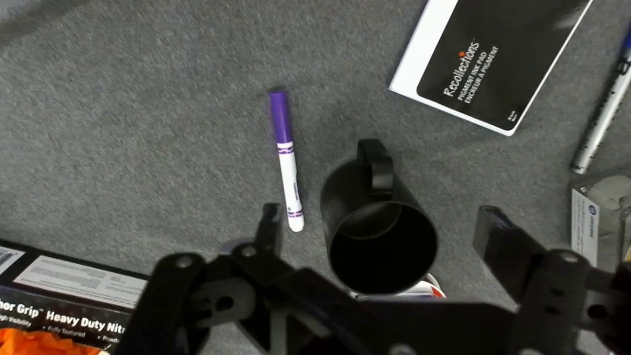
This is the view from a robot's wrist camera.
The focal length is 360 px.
How far is the cup seen at [374, 221] from me, looking through this camera? Answer in a sentence.
Relative to the camera, the cup seen at [374, 221] sits at a depth of 34.3 cm.
Determine whether the spot at [607, 26] or the spot at [317, 288] is closer to the camera. Answer in a sentence.
Weighing the spot at [607, 26] against the spot at [317, 288] for camera distance, the nearer is the spot at [317, 288].
Give me the range from the camera to the purple marker seen at [287, 162]. Answer in a sentence.
The purple marker seen at [287, 162] lies at roughly 34.0 cm from the camera.
Compute the depth of the spot at [264, 281] in camera coordinates. Answer in a sentence.
The spot at [264, 281] lies at roughly 9.8 cm from the camera.
What's the z-distance of the spot at [306, 129] from the camera? Answer in a sentence.
The depth at the spot at [306, 129] is 34.1 cm.
